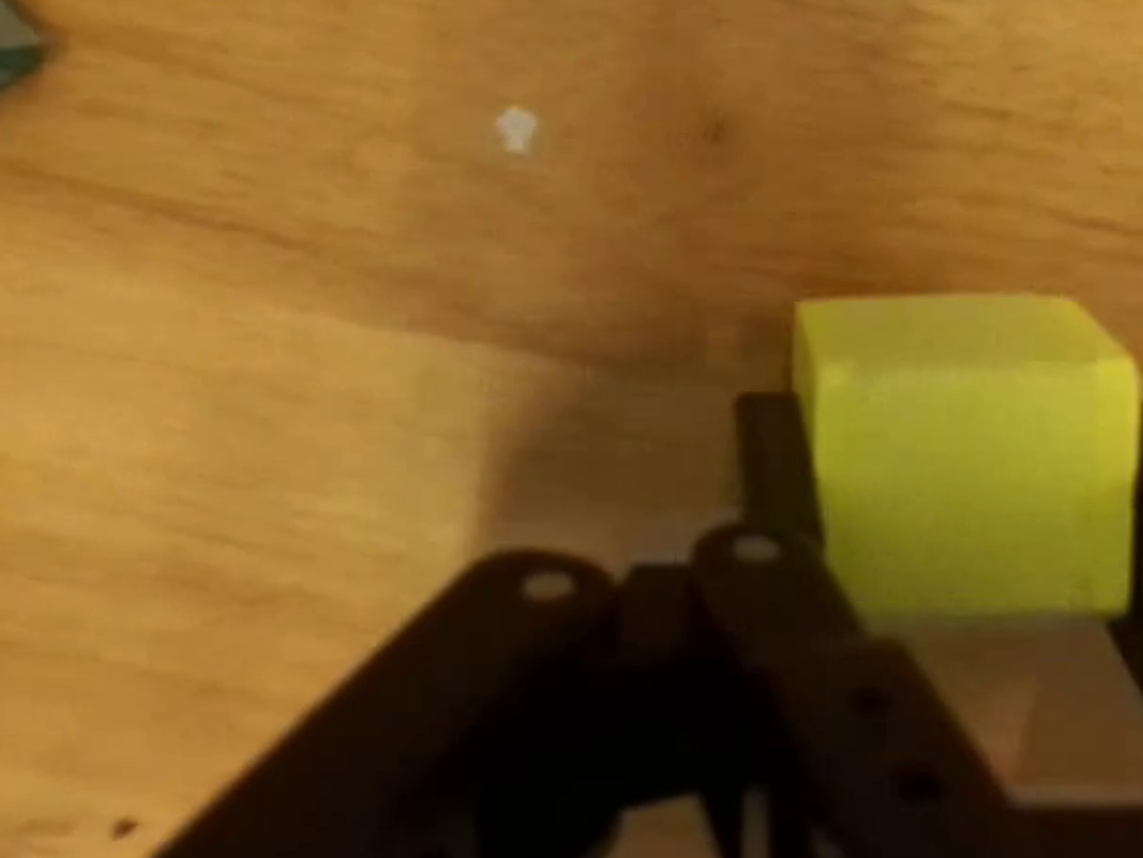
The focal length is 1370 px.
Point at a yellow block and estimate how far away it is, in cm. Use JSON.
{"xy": [973, 471], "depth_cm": 14.6}
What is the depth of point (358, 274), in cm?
18.5
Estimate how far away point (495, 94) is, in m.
0.182
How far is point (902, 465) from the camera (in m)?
0.145
